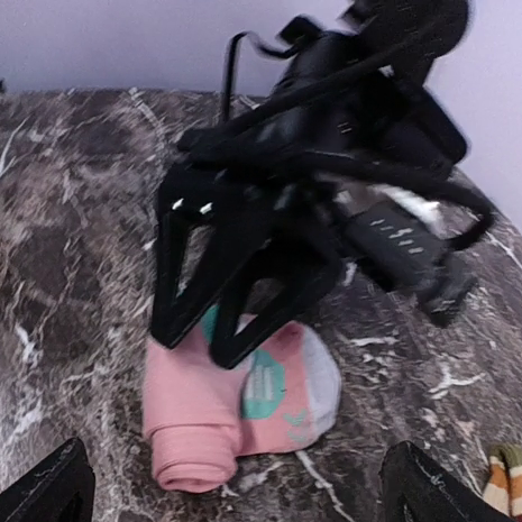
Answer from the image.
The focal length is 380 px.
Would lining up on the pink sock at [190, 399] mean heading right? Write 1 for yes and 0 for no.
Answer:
0
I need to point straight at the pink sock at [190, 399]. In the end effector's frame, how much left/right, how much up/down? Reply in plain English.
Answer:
You'd move 2.4 cm left and 4.0 cm down.
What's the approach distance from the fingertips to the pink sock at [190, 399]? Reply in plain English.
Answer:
6.6 cm forward.
